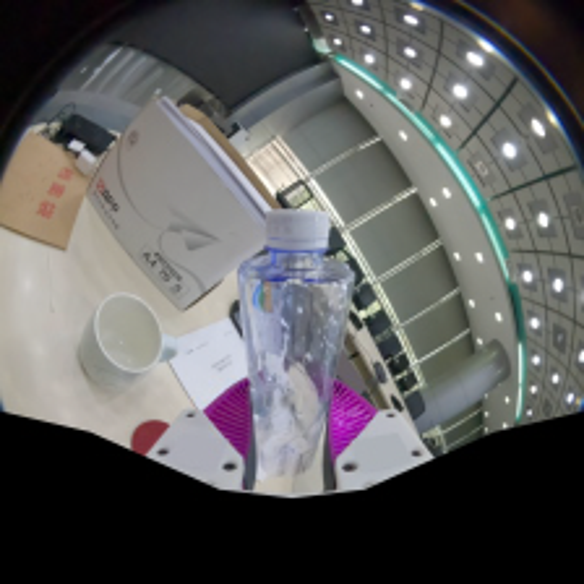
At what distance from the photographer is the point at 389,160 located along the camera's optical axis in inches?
162.57

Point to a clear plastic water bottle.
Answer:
(293, 335)

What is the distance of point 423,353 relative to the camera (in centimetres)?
526.5

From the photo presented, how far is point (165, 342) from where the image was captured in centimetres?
21.6

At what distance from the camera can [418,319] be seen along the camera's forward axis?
506.5cm

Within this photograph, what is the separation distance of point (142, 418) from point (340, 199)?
5074 millimetres

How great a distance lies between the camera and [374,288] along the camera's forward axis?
5.02 meters

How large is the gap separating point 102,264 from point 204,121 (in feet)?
1.28

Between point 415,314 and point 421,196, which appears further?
point 415,314

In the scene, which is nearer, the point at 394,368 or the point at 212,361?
the point at 212,361

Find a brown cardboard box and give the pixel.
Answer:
(48,189)

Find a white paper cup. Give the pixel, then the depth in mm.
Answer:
(126, 337), 205 mm

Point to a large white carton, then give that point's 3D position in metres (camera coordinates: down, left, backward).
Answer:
(178, 204), at (-0.118, 0.157, -0.268)

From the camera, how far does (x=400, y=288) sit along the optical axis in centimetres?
494.9

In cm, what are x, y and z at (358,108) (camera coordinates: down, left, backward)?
(-406.4, -144.8, -364.5)

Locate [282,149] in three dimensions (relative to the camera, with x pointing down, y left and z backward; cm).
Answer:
(-317.5, 23.8, -442.7)

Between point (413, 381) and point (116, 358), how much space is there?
22.285 feet

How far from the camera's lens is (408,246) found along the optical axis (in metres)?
4.64

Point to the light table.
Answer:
[58, 275]

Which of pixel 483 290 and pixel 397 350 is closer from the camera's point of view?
pixel 483 290

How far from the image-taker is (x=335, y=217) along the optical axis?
15.645 ft

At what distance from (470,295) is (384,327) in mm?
2298
